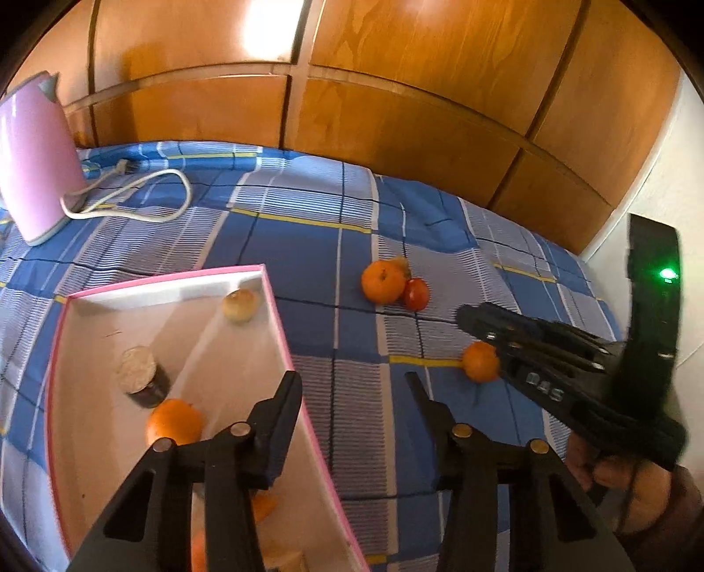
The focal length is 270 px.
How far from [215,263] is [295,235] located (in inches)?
3.49

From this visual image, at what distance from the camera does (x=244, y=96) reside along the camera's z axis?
275mm

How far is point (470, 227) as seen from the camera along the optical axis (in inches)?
14.30

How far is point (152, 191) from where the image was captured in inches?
10.45

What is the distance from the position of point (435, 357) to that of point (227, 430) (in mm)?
190

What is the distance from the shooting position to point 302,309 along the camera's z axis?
0.733 ft

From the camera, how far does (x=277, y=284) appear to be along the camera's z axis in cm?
23.2

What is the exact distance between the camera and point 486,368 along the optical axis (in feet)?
0.658

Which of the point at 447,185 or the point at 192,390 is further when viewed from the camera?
the point at 447,185

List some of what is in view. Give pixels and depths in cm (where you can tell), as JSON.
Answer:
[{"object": "pink-rimmed white box", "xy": [275, 317], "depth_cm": 17.7}, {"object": "pale round fruit", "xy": [240, 304], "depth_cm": 18.7}, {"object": "dark jar", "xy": [143, 376], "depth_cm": 12.6}, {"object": "small orange", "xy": [481, 361], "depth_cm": 20.3}, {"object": "white cord", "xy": [141, 216]}, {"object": "pink kettle", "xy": [35, 163]}]

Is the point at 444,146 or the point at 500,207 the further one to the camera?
the point at 500,207

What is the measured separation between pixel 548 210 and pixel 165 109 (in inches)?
28.80

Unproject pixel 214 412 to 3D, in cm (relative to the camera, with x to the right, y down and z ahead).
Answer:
(-8.9, 6.9, 15.2)

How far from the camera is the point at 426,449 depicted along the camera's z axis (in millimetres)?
77

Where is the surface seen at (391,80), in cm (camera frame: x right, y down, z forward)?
(5.8, -31.1, 27.2)

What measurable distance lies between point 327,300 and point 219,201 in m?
0.183

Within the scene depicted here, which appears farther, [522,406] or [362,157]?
[362,157]

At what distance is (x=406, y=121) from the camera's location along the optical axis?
324 millimetres
